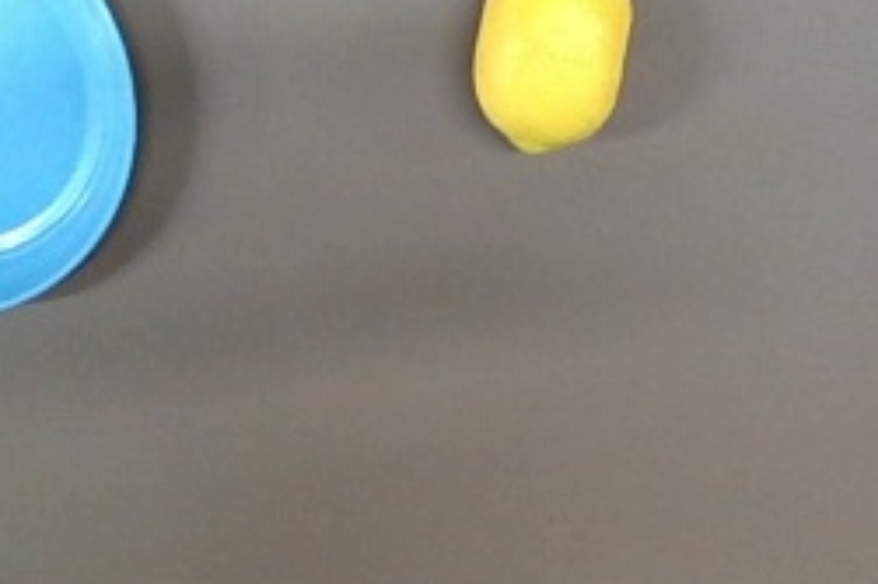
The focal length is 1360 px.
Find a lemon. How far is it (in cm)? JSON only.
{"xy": [554, 40], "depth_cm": 51.7}
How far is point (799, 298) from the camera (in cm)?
60.8
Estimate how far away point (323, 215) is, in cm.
60.4
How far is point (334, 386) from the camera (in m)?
0.628
